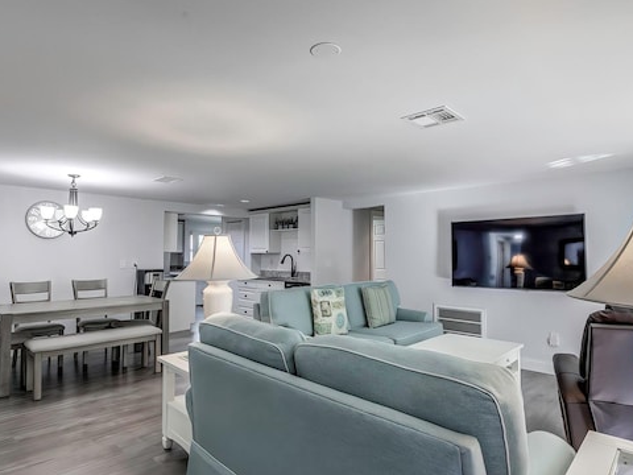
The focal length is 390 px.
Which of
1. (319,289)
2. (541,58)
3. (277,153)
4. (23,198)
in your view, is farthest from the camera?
(23,198)

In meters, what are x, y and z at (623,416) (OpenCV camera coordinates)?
(1.56, 0.91, 2.01)

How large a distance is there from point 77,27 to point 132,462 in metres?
2.42

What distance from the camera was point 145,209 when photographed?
6302 mm

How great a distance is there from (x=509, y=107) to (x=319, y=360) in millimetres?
1940

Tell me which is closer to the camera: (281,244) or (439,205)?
(439,205)

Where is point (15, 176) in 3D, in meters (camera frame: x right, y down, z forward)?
(-3.47, -0.71, 4.37)

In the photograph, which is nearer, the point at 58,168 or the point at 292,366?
the point at 292,366

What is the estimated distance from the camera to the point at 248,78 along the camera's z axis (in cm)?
195

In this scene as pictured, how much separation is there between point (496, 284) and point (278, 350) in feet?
13.1

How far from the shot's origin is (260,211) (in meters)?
7.71

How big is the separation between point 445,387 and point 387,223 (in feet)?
16.5

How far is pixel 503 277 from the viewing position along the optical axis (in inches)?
186

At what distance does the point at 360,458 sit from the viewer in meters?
1.16

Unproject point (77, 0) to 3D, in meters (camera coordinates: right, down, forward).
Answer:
(-0.85, -0.84, 1.33)

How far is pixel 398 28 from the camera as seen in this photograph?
5.00 ft

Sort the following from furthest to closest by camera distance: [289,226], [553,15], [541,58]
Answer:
[289,226]
[541,58]
[553,15]

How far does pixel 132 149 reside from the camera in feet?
10.6

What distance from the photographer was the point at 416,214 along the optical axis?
571cm

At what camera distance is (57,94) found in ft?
6.90

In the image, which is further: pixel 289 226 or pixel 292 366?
pixel 289 226

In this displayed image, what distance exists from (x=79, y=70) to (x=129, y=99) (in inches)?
14.1

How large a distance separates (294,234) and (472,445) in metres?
6.39
